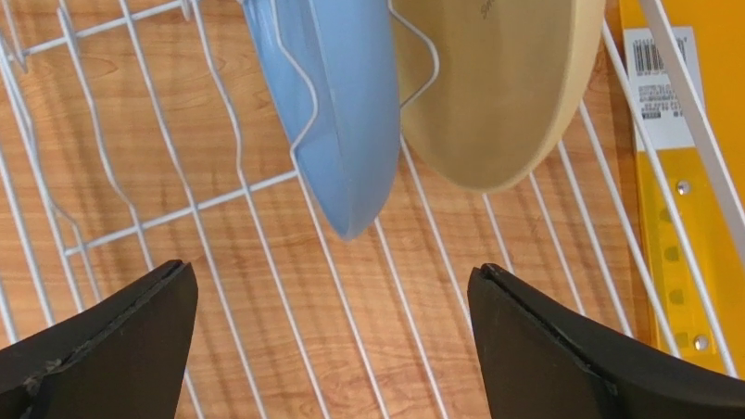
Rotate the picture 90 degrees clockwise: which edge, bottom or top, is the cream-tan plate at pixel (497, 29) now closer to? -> Bottom.
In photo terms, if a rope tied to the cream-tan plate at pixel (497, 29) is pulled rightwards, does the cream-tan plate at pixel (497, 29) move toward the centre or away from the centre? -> Away from the centre.
